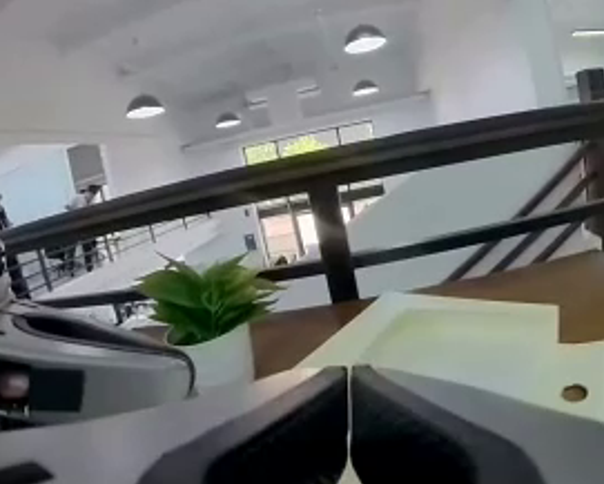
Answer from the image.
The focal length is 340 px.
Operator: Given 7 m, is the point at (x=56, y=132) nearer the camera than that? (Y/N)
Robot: Y
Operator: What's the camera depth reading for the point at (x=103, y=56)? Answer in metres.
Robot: 4.37 m
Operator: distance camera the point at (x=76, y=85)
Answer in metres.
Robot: 4.27 m
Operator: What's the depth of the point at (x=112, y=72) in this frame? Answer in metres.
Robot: 4.65 m
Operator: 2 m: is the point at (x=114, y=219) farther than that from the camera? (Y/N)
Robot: N
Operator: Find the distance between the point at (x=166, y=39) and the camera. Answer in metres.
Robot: 4.33 m
